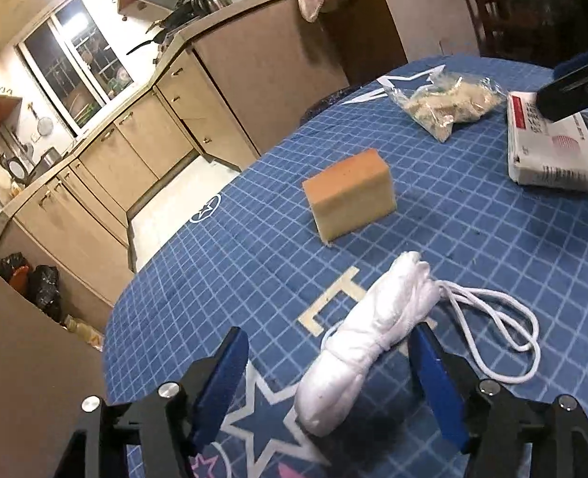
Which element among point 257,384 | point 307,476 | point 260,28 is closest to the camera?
point 307,476

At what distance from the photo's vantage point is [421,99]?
22.0cm

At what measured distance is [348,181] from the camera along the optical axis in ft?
0.56

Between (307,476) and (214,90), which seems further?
(214,90)

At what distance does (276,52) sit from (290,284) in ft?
3.37

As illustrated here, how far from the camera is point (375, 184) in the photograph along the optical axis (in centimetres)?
16.5

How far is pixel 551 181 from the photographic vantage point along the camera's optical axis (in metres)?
0.12

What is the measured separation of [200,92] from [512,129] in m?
1.08

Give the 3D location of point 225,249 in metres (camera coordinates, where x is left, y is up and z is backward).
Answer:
(0.059, -0.009, -0.243)

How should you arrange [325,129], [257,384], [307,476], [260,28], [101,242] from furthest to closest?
1. [101,242]
2. [260,28]
3. [325,129]
4. [257,384]
5. [307,476]

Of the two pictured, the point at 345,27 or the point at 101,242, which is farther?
the point at 101,242

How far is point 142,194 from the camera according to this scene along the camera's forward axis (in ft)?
7.31

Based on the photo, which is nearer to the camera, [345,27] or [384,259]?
[384,259]

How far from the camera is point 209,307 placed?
0.21 meters

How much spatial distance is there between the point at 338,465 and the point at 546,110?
7.10 inches

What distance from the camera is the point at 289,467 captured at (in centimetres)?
10.7

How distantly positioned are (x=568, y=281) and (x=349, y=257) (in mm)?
131

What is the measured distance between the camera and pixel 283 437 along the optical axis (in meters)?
0.12

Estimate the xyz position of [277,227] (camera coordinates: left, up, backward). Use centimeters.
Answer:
(1.3, 0.9, -22.9)

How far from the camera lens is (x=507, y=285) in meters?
0.12

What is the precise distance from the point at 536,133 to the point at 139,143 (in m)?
2.48

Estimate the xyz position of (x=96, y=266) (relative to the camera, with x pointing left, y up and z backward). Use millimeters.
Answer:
(870, -100, -1051)

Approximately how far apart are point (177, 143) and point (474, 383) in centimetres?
252.1
